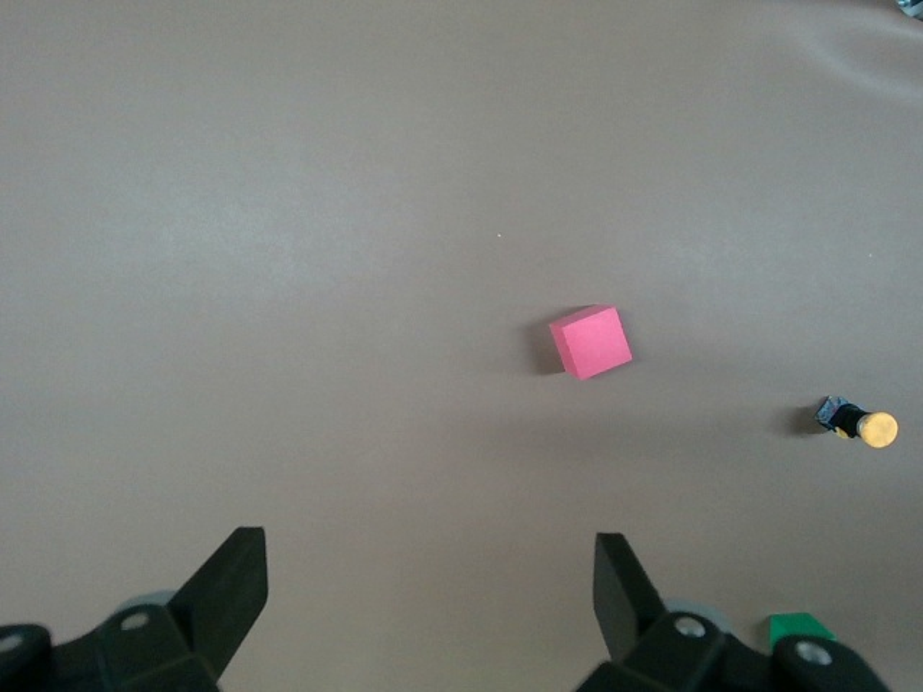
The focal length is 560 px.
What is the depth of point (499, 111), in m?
0.597
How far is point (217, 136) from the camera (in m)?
0.581
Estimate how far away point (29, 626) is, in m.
0.104
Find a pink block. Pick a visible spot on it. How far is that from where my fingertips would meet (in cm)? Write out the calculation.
Where the fingertips would meet: pixel (430, 563), depth ≈ 16.4 cm
Pink block: pixel (592, 342), depth ≈ 57.3 cm
Ahead = object depth - fingertip depth = 57.3 - 16.4 = 40.9 cm
Right of the fingertips ≈ 13.9 cm
Down from the fingertips ≈ -7.2 cm
Straight-line distance = √(ahead² + right² + down²) = √(40.9² + 13.9² + (-7.2)²) = 43.8 cm
